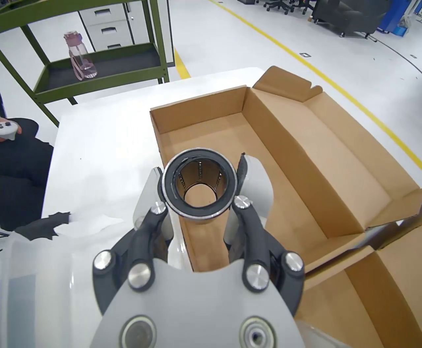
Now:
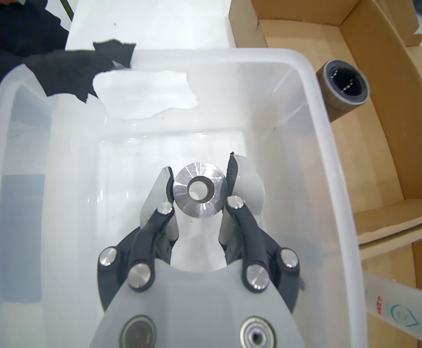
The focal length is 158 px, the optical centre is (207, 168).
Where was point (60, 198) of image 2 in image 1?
[45, 300]
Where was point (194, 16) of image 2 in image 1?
[135, 138]
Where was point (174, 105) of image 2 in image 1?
[109, 223]
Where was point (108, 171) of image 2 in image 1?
[77, 273]
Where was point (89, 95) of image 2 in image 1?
[53, 236]
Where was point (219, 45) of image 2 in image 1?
[153, 156]
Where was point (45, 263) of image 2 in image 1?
[38, 347]
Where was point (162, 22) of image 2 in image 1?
[113, 148]
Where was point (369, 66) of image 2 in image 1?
[264, 137]
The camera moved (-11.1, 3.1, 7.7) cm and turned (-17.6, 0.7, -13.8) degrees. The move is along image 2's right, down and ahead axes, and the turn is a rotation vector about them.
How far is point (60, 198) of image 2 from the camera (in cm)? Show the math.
Same point in image 1: (45, 300)
Lens distortion: too large to triangulate
Estimated depth: about 14.0 cm
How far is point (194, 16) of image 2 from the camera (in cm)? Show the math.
Same point in image 1: (135, 138)
Lens distortion: too large to triangulate
Estimated depth: about 22.8 cm
